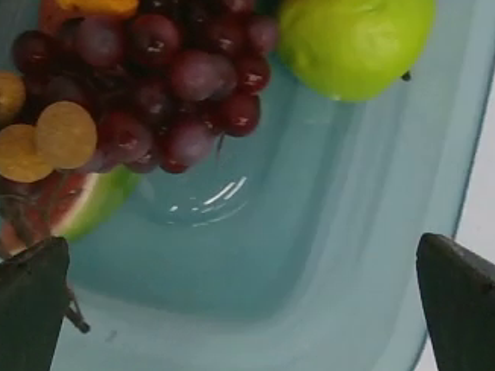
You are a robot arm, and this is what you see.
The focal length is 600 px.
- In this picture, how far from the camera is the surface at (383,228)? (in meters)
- Around 0.335 m.
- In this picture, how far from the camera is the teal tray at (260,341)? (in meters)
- Around 0.324 m.
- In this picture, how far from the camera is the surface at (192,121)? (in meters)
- Around 0.244 m.
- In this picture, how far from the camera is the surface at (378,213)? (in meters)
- Around 0.335 m.
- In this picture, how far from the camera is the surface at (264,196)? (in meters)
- Around 0.330 m.
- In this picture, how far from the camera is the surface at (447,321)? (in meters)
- Around 0.127 m.
